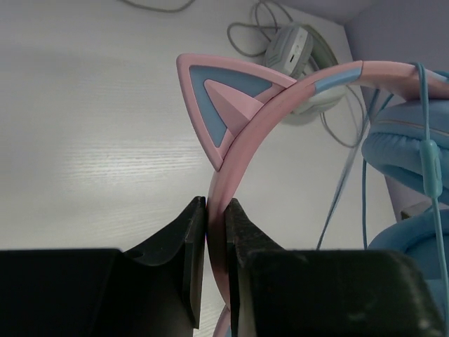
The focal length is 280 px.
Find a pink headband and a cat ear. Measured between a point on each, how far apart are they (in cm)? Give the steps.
Pink headband: pixel (280, 105), depth ≈ 11.8 cm
Cat ear: pixel (224, 98), depth ≈ 11.8 cm
Difference in the image plane ≈ 2.4 cm
Depth difference = 11.8 - 11.8 = 0.0 cm
Straight-line distance = √(difference in the image plane² + depth difference²) = √(2.4² + 0.0²) = 2.4 cm
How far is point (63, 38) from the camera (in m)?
0.346
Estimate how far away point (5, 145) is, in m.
0.292
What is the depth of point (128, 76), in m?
0.383
